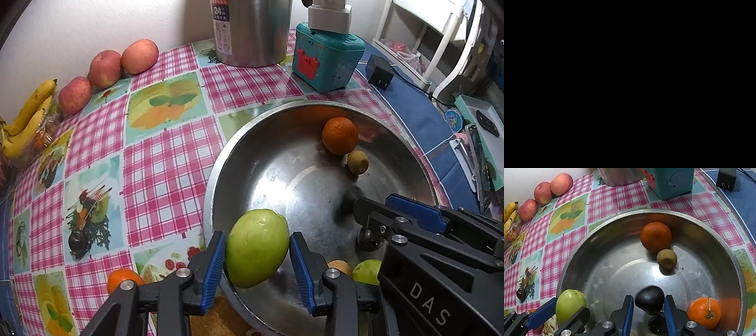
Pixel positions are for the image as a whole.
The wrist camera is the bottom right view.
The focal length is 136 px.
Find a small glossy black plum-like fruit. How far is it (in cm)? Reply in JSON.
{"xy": [649, 300], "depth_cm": 11.3}
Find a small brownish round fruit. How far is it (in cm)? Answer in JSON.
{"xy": [666, 259], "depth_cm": 15.6}
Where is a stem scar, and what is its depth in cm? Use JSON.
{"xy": [710, 314], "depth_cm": 11.8}
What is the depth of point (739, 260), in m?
0.162
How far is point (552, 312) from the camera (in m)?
0.128
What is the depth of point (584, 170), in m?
0.325
